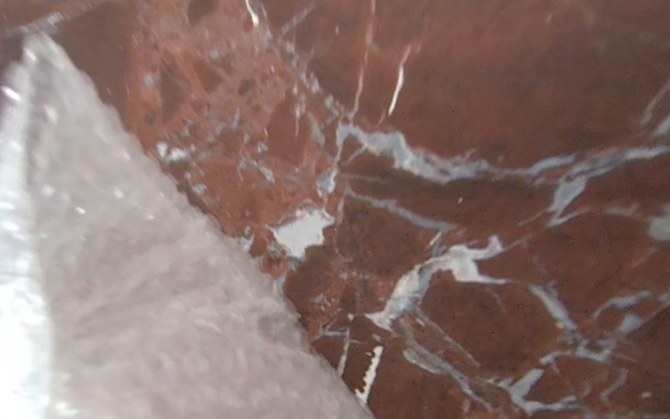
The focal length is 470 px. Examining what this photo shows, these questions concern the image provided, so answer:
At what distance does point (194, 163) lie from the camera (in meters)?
0.186

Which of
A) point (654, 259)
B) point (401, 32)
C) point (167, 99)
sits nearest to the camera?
point (654, 259)

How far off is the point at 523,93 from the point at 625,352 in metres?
0.071

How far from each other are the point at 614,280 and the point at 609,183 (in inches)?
0.94

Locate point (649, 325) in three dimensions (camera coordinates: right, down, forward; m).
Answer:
(0.077, 0.029, 0.142)

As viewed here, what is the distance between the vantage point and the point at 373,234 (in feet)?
0.536

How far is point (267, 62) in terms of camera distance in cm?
18.4

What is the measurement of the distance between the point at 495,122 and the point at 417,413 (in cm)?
8.4

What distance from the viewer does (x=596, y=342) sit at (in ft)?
0.471

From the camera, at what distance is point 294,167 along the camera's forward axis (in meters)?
0.174

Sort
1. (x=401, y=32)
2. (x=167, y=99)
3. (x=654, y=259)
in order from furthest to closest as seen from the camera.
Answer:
(x=167, y=99) → (x=401, y=32) → (x=654, y=259)

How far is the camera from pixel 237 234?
0.176 m

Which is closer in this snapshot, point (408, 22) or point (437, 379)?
point (437, 379)

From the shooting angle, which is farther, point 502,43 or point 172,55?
point 172,55

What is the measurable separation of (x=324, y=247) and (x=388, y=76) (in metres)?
0.056

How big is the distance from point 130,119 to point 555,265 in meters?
0.165

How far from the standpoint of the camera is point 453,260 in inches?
6.13

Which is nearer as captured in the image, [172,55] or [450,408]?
[450,408]

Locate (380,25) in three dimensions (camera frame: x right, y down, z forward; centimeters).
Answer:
(1.2, -5.5, 17.4)

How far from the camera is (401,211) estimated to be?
0.162 meters

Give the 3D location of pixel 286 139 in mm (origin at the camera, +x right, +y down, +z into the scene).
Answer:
(-19, -23, 177)

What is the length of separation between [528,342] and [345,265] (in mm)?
56

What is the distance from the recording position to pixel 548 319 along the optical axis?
147 mm
